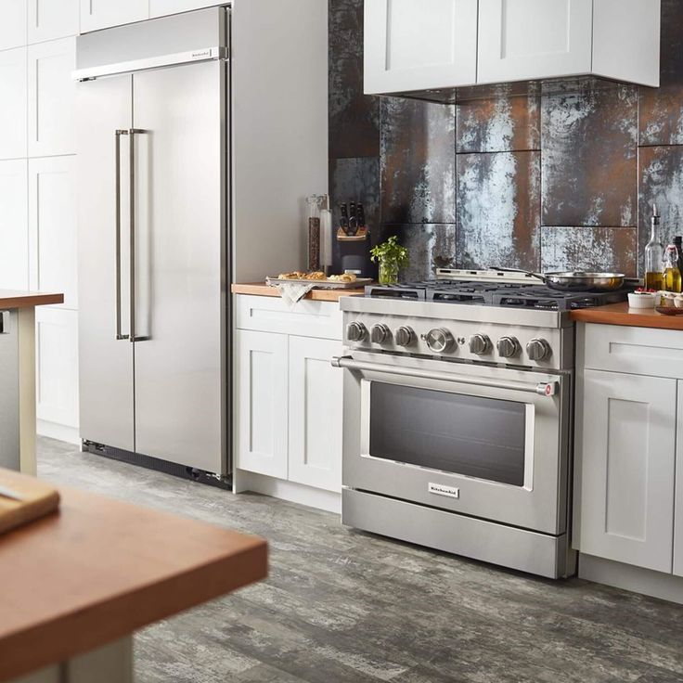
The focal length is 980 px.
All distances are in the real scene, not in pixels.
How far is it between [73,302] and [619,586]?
307 centimetres

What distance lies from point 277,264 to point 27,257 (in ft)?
5.55

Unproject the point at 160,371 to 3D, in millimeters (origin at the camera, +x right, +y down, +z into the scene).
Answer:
(-824, 137, 4434)

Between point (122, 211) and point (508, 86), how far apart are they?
1.90m

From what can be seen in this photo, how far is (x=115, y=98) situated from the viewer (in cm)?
452

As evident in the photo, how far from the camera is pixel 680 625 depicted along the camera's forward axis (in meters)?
2.86

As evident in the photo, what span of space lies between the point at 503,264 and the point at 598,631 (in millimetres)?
1626

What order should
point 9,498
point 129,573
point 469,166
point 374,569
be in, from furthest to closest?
point 469,166 → point 374,569 → point 9,498 → point 129,573

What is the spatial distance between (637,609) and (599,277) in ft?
3.68

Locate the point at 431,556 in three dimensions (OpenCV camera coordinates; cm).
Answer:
(32, 76, 346)

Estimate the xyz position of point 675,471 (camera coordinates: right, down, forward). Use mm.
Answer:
(1003, 392, 2936)

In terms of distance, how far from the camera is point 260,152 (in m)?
4.23

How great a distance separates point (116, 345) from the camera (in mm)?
4637

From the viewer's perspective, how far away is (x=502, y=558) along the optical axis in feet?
10.8

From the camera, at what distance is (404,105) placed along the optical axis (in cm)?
428

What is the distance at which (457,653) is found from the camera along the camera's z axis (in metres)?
2.67

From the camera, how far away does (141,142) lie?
440cm

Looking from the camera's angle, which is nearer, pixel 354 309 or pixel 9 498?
pixel 9 498

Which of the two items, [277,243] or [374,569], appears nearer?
[374,569]

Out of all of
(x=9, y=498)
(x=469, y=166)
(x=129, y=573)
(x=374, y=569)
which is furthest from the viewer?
(x=469, y=166)

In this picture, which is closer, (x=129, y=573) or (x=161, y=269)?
(x=129, y=573)

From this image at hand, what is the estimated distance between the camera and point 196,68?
4137mm

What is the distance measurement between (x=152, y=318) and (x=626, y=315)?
226 cm
